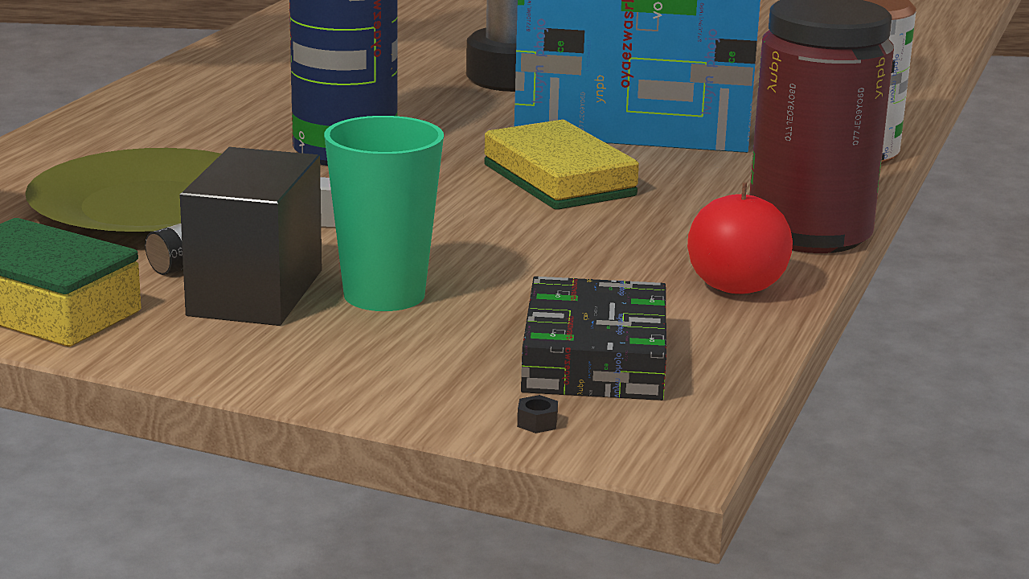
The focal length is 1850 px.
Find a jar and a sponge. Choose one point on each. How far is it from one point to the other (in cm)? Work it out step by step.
Jar: pixel (822, 119), depth ≈ 109.2 cm
Sponge: pixel (561, 164), depth ≈ 119.6 cm
Difference across the image ≈ 15.3 cm
Depth difference = 119.6 - 109.2 = 10.4 cm
Distance = √(difference across the image² + depth difference²) = √(15.3² + 10.4²) = 18.5 cm
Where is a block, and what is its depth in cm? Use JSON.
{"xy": [252, 235], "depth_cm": 99.4}
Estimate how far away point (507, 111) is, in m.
1.376
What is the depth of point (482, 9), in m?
1.646
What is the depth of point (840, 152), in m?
1.100
